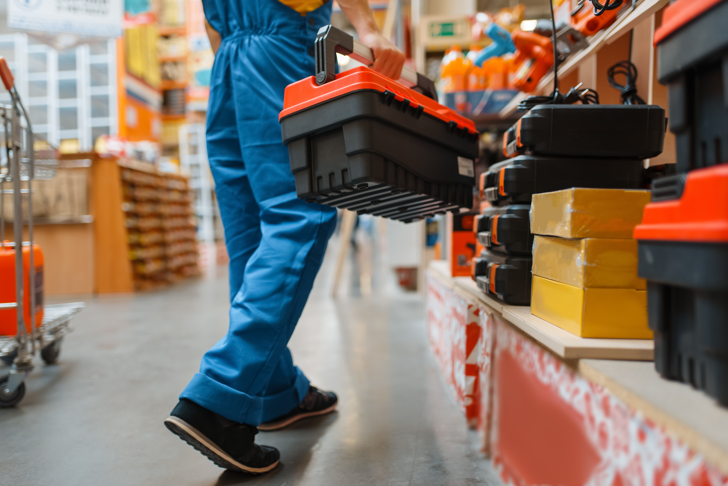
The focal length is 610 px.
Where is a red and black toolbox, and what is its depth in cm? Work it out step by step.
Position in the image: (375, 139)
Edge pixels: (287, 86), (471, 197)
Size in the image = √((471 - 287)² + (197 - 86)²) = 215 px
Actual size ≈ 49.0 cm
Depth = focal length × actual size / size in the image = 610 × 49.0 / 215 = 139.0 cm
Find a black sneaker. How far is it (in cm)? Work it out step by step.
Position in the image: (221, 439)
Edge pixels: (172, 412), (274, 466)
Size in the image = √((274 - 172)² + (466 - 412)²) = 115 px
Actual size ≈ 26.7 cm
Depth = focal length × actual size / size in the image = 610 × 26.7 / 115 = 141.6 cm
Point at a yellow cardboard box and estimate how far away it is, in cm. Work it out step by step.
Position in the image: (590, 310)
Edge pixels: (531, 297), (646, 320)
Size in the image = √((646 - 531)² + (320 - 297)²) = 117 px
Actual size ≈ 22.6 cm
Depth = focal length × actual size / size in the image = 610 × 22.6 / 117 = 117.8 cm
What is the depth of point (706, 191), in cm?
87.6
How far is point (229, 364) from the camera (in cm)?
142.5
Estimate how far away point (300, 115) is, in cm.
138.6
